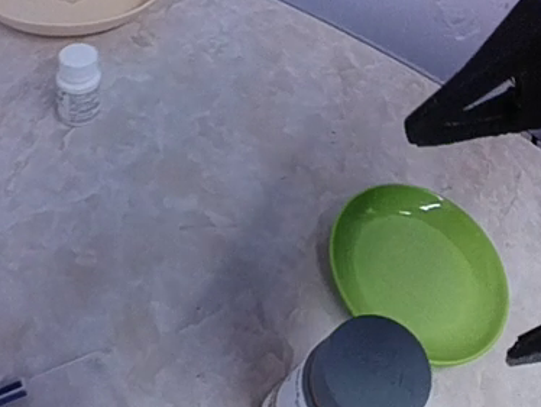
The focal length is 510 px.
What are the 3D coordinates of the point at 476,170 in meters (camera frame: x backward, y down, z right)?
(-0.473, -0.033, 0.202)

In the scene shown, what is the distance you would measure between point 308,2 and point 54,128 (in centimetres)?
40.6

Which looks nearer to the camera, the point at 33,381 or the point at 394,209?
the point at 33,381

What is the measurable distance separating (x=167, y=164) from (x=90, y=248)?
9.1 centimetres

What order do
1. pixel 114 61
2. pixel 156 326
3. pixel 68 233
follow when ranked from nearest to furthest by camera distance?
pixel 156 326, pixel 68 233, pixel 114 61

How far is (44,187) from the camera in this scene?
334mm

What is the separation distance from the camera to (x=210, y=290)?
1.062ft

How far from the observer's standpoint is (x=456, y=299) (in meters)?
0.363

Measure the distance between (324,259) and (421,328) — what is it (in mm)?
85

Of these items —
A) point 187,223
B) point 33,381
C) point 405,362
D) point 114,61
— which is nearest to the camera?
point 405,362

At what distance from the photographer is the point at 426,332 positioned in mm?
340

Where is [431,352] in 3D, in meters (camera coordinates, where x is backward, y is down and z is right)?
(-0.328, 0.101, 0.111)

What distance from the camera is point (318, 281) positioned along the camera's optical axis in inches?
13.75

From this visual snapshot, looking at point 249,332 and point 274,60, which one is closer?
point 249,332

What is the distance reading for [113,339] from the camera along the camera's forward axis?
28.6 centimetres

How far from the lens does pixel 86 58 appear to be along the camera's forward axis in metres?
0.337

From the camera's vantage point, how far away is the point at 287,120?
17.22 inches

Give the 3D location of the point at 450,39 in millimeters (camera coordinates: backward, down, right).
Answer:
(-587, -202, 224)

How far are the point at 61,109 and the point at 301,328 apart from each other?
0.238 m

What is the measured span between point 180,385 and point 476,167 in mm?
350

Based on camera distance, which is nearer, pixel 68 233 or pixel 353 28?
pixel 68 233

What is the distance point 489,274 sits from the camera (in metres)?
0.376

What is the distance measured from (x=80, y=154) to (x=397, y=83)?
33.1cm
